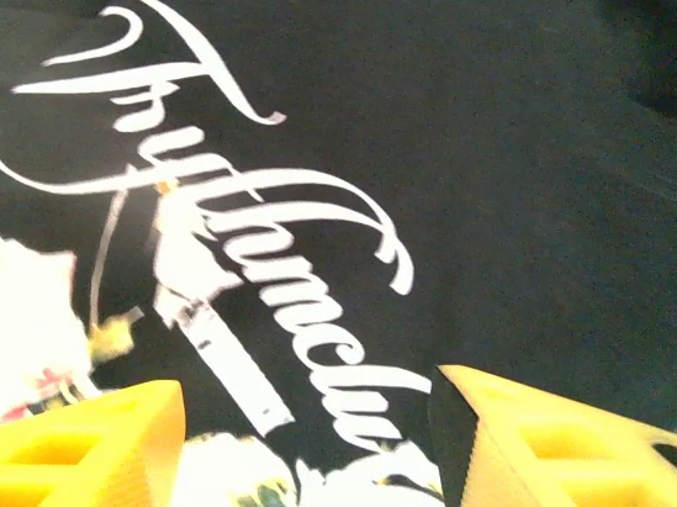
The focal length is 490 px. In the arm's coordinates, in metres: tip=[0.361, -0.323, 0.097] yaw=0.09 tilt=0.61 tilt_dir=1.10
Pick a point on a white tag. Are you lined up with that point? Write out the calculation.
White tag: at (200, 322)
Spot straight below the gripper: (241, 334)
Offset right in the picture: about -0.012 m
Offset up in the picture: about 0.004 m
Picture right, in the arm's axes = (cos(yaw), sin(yaw)) = (cos(0.09), sin(0.09)) = (0.996, 0.090)
Picture up, in the arm's axes = (-sin(yaw), cos(yaw)) = (-0.090, 0.996)
Move = offset right * picture right + offset up * picture up = -0.012 * (0.996, 0.090) + 0.004 * (-0.090, 0.996) = (-0.012, 0.003) m
Target = tip + move = (0.361, -0.323) + (-0.012, 0.003) = (0.349, -0.320) m
Length of the move = sqrt((-0.012)^2 + 0.003^2) = 0.012 m
Lined up (within 0.02 m)? 0.012 < 0.02, so yes
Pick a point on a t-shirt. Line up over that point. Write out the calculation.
T-shirt: at (361, 156)
Spot straight below the gripper: (241, 334)
Offset right in the picture: about 0.039 m
Offset up in the picture: about 0.056 m
Picture right, in the arm's axes = (cos(yaw), sin(yaw)) = (cos(0.09), sin(0.09)) = (0.996, 0.090)
Picture up, in the arm's axes = (-sin(yaw), cos(yaw)) = (-0.090, 0.996)
Move = offset right * picture right + offset up * picture up = 0.039 * (0.996, 0.090) + 0.056 * (-0.090, 0.996) = (0.034, 0.059) m
Target = tip + move = (0.361, -0.323) + (0.034, 0.059) = (0.395, -0.264) m
Length of the move = sqrt(0.034^2 + 0.059^2) = 0.068 m
Lined up before the move (within 0.02 m)? 0.068 >= 0.02, so no
